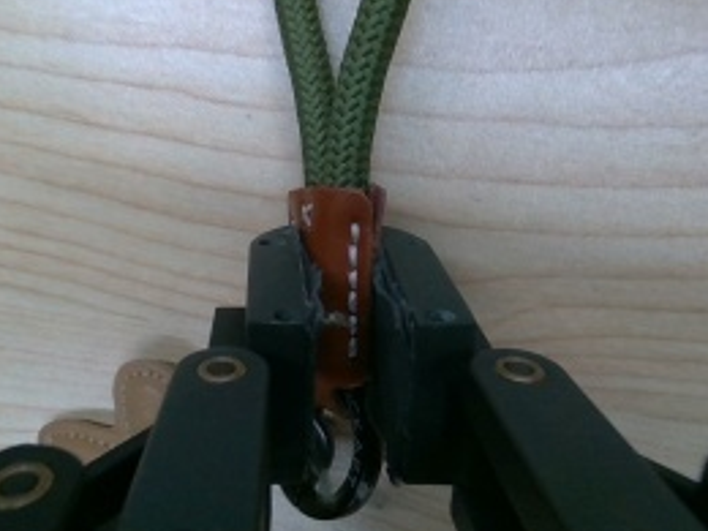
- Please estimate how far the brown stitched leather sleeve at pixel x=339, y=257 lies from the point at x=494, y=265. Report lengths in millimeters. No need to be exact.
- My estimate is 39 millimeters.
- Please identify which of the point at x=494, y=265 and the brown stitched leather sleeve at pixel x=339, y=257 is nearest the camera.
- Looks like the brown stitched leather sleeve at pixel x=339, y=257.
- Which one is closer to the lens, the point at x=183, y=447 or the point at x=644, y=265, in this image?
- The point at x=183, y=447.
